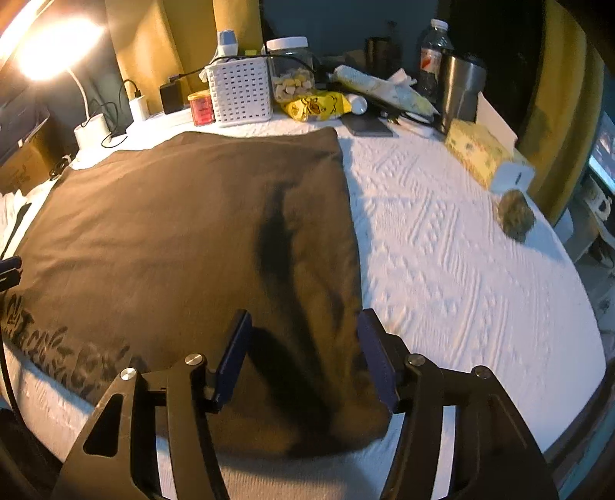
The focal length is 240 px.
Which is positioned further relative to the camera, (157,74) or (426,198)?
(157,74)

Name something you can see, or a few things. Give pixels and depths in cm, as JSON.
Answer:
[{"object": "yellow packet", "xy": [317, 106], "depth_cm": 31.7}, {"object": "white textured cloth", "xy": [454, 262], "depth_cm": 16.6}, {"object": "steel cup", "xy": [461, 90], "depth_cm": 25.7}, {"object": "white basket", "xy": [240, 92], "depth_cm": 30.6}, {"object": "tissue box", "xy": [481, 150], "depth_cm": 22.2}, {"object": "jar", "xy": [294, 67], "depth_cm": 28.8}]

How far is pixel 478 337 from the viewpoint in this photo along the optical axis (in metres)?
0.12

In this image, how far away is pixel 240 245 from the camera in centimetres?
16.6

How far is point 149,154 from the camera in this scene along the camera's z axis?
275mm

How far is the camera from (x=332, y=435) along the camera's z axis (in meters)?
0.09

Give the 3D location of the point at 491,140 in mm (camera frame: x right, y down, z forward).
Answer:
(247, -145, 214)

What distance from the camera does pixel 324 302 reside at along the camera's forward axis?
0.14 metres

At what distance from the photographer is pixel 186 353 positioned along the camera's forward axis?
4.66 inches

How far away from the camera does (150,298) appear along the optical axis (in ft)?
0.46

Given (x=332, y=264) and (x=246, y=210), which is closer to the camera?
(x=332, y=264)

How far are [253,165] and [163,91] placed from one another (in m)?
0.34

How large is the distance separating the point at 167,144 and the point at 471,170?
1.405 feet

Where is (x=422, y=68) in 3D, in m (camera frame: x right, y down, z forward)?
(0.230, -0.356, 0.316)

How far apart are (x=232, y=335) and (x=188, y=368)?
0.03m

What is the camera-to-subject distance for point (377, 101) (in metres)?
0.33

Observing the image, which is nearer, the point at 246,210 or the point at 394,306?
the point at 394,306

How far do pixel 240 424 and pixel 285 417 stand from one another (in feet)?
0.08
